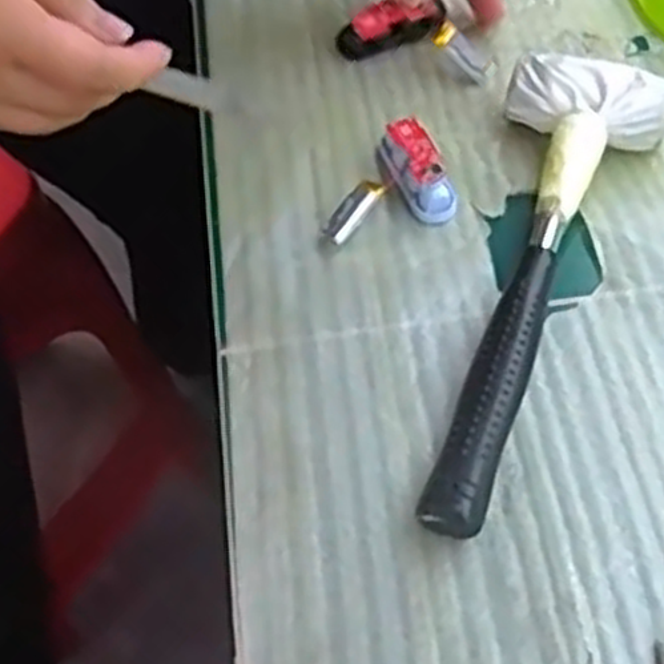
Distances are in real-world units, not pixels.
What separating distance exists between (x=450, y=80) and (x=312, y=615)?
0.297m

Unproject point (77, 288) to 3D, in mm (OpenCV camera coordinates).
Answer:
(-258, -45, 1032)

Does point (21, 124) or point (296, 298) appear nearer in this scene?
point (21, 124)

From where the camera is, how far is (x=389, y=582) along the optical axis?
36.4cm

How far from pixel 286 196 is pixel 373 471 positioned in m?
0.157

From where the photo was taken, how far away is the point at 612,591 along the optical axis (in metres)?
0.354

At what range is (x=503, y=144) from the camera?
492 millimetres

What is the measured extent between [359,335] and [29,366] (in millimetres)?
717

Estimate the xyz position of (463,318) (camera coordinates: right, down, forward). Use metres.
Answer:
(0.057, -0.006, 0.432)

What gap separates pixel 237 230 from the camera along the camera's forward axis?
475 millimetres

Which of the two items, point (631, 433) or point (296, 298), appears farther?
point (296, 298)

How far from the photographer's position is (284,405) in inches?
16.26

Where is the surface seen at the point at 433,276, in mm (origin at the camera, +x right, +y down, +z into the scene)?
(46, -25, 446)

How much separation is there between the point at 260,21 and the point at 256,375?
23.8 centimetres

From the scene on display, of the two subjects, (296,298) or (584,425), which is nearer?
(584,425)

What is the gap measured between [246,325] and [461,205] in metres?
0.115

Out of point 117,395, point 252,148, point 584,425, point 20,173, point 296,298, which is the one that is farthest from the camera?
point 117,395

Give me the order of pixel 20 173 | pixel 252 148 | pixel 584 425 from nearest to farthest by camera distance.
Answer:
pixel 584 425 < pixel 252 148 < pixel 20 173

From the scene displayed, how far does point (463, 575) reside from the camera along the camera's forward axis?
1.193 ft

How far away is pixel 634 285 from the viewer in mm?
436

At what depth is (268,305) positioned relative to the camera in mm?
444

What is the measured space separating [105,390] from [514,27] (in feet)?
2.277

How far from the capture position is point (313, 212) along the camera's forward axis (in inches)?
18.64
